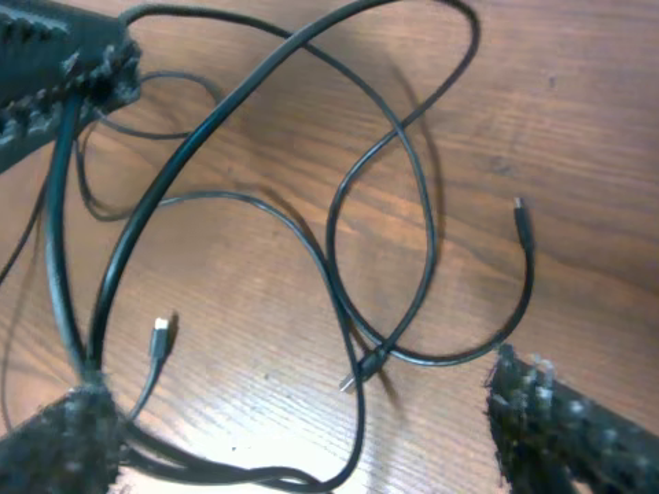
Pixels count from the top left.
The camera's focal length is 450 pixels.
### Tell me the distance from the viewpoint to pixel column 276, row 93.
Approximately 35.5 centimetres.

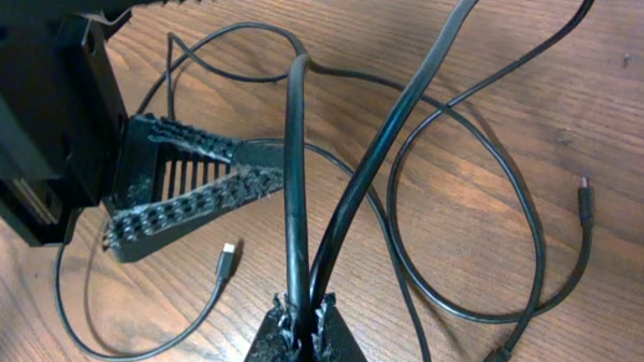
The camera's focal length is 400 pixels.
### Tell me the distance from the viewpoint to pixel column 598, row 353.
Approximately 23.6 centimetres.

